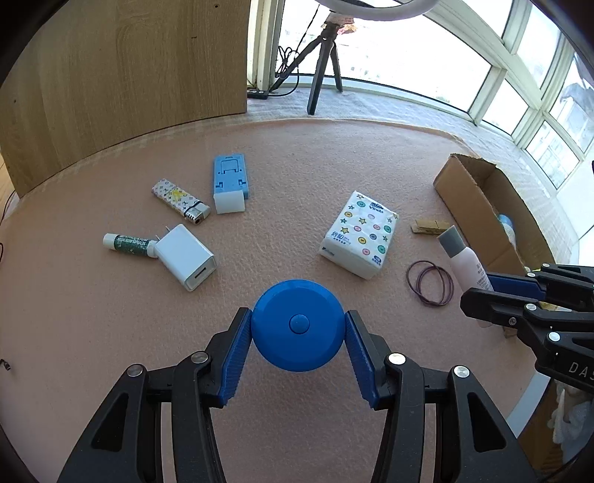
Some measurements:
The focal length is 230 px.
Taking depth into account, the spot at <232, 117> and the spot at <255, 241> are 0.26 m apart.
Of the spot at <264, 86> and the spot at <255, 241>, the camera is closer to the spot at <255, 241>.
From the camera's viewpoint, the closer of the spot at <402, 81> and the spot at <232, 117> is the spot at <232, 117>.
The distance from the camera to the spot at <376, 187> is 0.27 m.
